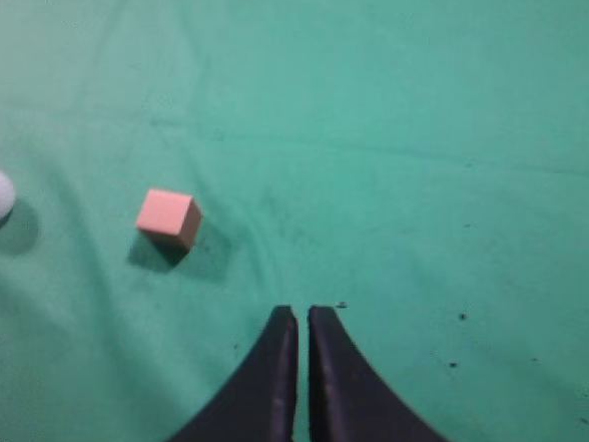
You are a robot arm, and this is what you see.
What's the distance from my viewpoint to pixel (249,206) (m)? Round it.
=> 0.36
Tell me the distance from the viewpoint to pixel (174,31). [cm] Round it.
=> 45
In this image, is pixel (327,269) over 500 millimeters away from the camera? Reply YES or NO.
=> NO
